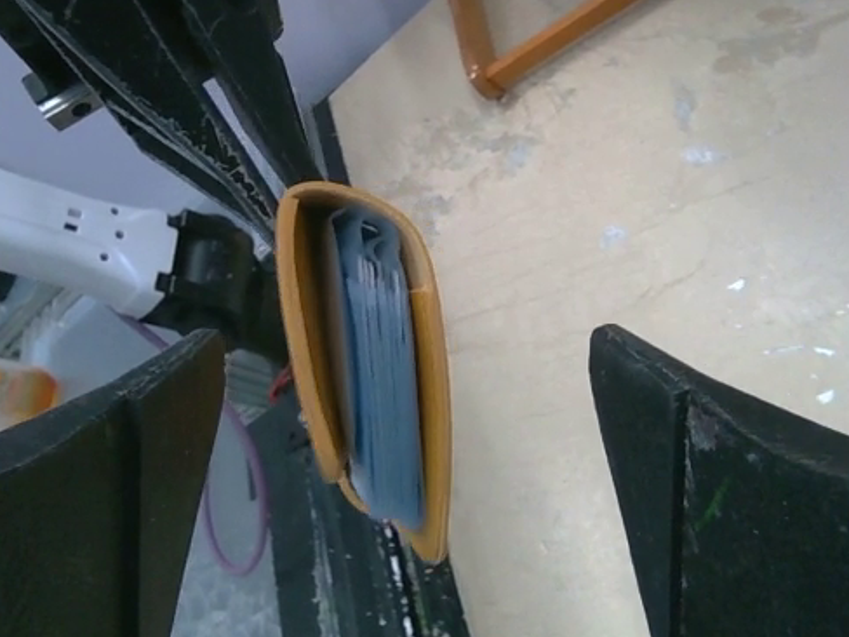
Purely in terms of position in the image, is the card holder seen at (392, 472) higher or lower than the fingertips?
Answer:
Lower
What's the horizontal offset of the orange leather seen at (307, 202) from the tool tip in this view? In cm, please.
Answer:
Left by 2.0 centimetres
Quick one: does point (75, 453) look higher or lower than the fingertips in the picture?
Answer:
Lower
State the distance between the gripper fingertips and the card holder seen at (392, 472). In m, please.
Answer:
0.029 metres
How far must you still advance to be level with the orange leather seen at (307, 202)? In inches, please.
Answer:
0.7 inches
